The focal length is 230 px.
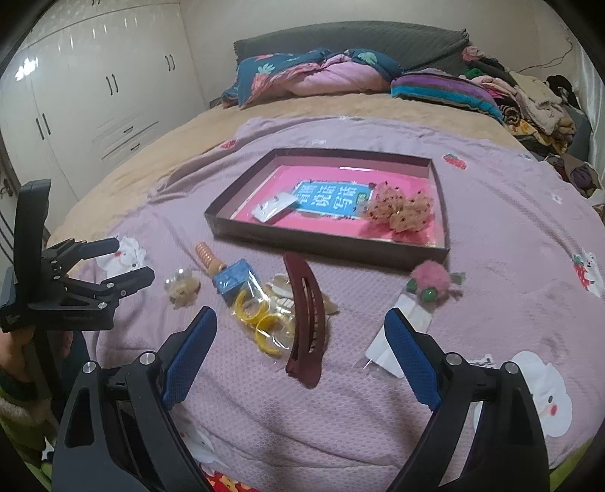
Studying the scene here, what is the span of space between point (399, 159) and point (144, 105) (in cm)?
254.3

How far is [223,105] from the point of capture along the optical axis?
1.398 meters

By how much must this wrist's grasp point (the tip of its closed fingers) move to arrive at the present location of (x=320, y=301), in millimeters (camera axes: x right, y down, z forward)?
(15, 6, 52)

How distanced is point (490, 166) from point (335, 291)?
0.461 metres

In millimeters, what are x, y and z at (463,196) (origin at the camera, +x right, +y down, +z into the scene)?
(266, -86, 304)

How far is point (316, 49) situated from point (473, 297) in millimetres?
1582

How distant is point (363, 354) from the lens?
0.585 feet

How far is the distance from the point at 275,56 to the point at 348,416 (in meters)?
1.637

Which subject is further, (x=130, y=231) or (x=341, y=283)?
(x=130, y=231)

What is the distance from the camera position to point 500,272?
0.198 m

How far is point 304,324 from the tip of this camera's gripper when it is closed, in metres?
0.051

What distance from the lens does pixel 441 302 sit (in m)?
0.195

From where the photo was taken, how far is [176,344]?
3.15 inches

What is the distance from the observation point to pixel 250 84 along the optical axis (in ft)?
3.671

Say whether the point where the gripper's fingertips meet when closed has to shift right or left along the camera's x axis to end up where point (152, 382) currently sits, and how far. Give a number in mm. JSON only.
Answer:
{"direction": "left", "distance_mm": 53}

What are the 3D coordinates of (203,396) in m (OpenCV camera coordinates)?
(-0.088, 0.134, 0.166)

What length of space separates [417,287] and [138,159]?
4.116ft

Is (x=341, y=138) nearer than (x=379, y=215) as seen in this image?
No

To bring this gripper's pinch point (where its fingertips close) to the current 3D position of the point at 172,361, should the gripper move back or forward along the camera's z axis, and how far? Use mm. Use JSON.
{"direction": "back", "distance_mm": 59}

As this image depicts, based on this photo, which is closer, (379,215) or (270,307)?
(270,307)

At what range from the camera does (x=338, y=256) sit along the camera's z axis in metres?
0.252

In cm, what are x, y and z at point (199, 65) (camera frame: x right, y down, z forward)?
(-123.6, -223.6, 196.7)

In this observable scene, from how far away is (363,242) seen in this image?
225 mm

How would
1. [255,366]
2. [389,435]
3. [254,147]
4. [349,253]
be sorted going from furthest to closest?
[254,147] > [349,253] > [255,366] > [389,435]

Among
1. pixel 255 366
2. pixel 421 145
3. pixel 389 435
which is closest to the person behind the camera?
pixel 389 435

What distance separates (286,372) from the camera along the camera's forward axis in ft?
0.575

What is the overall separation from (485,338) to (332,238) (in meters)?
0.189
